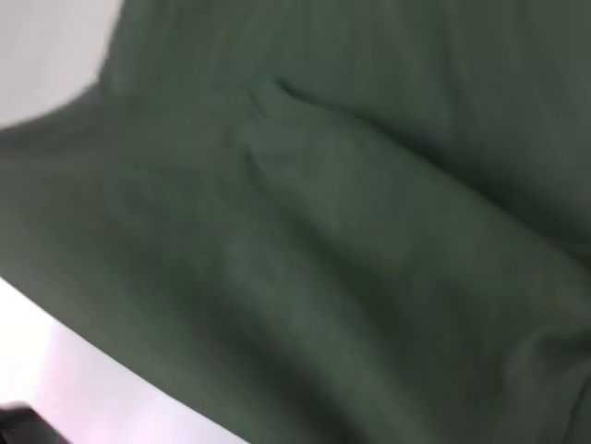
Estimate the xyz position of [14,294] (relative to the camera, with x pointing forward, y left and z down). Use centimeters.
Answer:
(55.6, 28.3, 6.9)

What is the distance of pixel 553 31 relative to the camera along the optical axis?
0.306 meters

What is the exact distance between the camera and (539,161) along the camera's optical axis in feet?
0.981

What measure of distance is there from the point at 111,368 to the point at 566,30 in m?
0.400

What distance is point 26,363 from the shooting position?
0.522 metres

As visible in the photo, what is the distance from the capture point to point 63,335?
50.0 centimetres

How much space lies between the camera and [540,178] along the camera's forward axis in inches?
11.71

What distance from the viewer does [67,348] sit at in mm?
494

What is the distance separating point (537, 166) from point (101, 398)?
37.0 centimetres

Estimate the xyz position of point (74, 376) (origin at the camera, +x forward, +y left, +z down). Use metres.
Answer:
(0.480, 0.193, 0.129)

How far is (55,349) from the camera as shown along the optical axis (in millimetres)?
502

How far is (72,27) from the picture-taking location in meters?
0.608

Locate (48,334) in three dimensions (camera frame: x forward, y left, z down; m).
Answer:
(0.512, 0.229, 0.100)

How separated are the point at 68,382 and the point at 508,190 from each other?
1.278 ft

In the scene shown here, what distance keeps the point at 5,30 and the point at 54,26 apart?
114mm

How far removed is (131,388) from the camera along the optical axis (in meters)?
0.441
